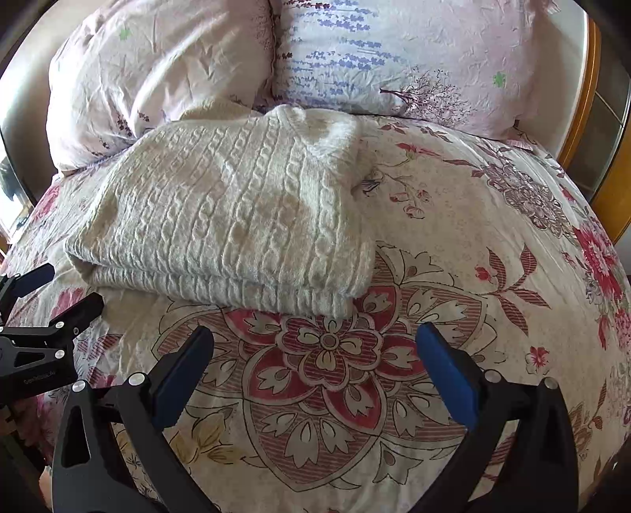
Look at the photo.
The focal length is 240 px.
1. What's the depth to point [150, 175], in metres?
0.138 m
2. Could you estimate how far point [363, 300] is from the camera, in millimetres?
136 mm
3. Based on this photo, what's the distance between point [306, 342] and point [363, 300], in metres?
0.040 m
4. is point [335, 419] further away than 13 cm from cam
nope
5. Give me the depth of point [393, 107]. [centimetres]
28.1 cm
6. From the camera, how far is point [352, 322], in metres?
0.128 m
